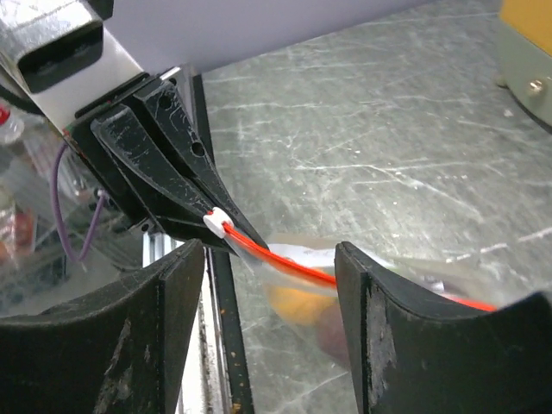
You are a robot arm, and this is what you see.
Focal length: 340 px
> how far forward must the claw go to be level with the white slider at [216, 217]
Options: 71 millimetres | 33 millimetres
33 millimetres
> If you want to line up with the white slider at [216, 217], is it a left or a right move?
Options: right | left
left
